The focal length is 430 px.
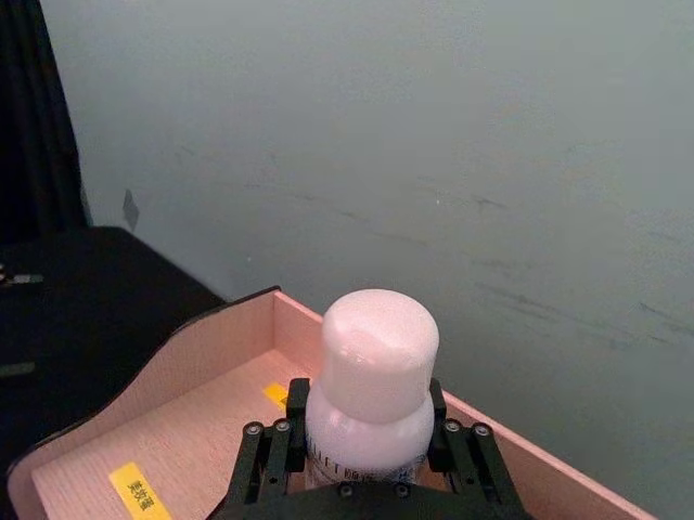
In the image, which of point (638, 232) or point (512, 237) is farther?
point (512, 237)

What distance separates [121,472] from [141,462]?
11 mm

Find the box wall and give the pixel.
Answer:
(163, 434)

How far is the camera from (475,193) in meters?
0.291

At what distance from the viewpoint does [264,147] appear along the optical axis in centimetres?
43.2

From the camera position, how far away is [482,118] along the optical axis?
0.273 meters

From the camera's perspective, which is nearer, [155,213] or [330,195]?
[330,195]

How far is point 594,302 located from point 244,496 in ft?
0.768

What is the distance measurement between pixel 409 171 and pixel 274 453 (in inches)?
9.55

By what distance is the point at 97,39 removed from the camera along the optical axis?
2.051 ft

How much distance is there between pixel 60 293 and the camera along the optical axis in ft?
1.843

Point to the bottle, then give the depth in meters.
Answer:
[381,348], 0.112 meters

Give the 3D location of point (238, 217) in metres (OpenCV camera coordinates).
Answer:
(-0.125, -0.051, 0.502)

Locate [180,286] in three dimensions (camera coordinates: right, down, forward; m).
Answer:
(-0.230, 0.037, 0.600)

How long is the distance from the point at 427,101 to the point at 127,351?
0.402 metres

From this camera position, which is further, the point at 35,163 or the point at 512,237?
the point at 35,163

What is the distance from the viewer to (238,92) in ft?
1.427

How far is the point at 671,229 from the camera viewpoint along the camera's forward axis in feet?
0.728

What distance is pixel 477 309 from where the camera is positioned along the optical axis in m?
0.316
